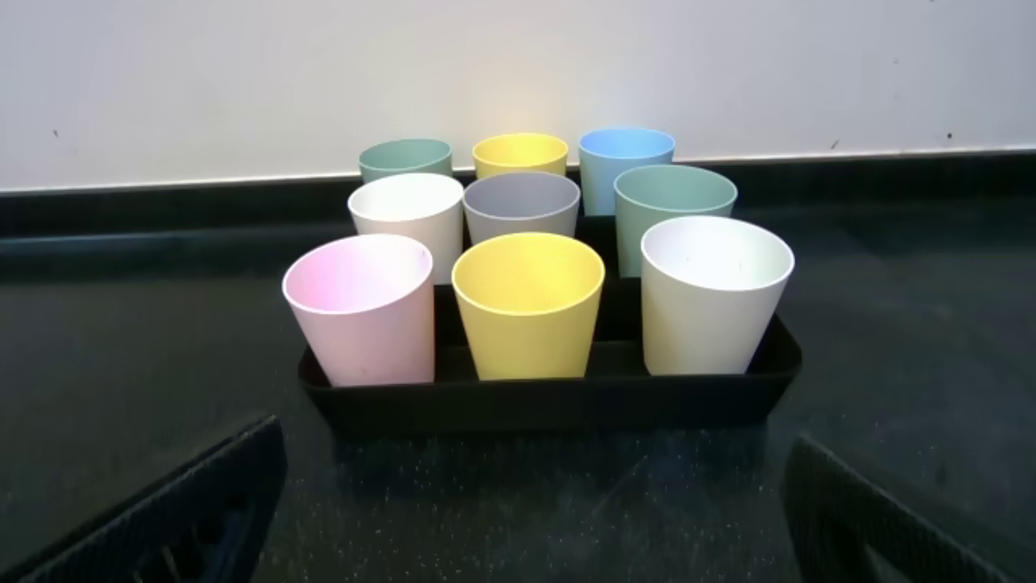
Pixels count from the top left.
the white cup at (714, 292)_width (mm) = 64
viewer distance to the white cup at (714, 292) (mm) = 239
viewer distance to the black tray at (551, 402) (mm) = 265
